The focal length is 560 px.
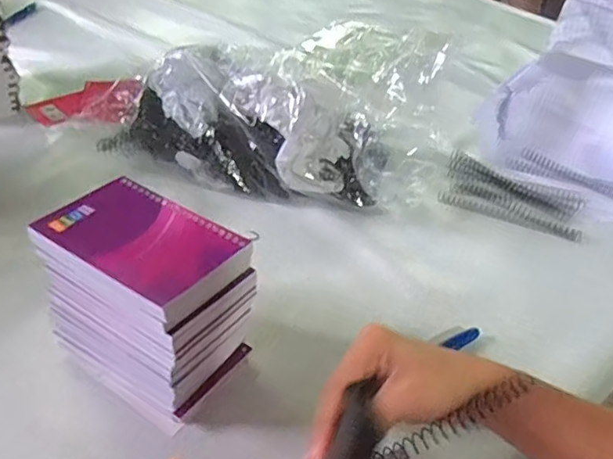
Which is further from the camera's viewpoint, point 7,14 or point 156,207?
point 7,14

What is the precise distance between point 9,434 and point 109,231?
169 mm

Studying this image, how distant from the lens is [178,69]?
598 mm

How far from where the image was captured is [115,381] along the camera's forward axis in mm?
441

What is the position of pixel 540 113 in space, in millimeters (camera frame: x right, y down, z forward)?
(303, -150, 705)

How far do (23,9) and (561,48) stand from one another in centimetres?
90.0

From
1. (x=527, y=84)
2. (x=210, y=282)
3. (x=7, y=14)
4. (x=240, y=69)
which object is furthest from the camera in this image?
(x=7, y=14)

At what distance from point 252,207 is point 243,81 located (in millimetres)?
135

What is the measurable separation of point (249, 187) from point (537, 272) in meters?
0.319

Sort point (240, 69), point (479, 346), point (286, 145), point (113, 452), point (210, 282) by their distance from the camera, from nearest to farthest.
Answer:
1. point (210, 282)
2. point (113, 452)
3. point (479, 346)
4. point (286, 145)
5. point (240, 69)

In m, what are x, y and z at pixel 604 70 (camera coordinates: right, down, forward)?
(0.365, -0.195, 0.662)

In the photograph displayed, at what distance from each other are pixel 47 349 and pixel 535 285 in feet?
1.466

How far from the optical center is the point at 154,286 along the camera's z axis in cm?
35.7

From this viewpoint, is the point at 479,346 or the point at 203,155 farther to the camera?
the point at 203,155

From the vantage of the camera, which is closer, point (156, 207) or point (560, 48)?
point (156, 207)

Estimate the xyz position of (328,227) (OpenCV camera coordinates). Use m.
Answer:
(0.024, -0.002, 0.591)

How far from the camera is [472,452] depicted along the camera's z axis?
1.259ft

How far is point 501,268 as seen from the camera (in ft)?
1.806

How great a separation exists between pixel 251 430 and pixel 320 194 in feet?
0.852

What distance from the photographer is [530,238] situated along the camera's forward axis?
0.586 metres

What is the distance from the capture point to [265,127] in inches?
21.94

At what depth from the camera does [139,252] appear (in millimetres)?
370

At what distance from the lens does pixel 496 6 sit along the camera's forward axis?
112.8cm
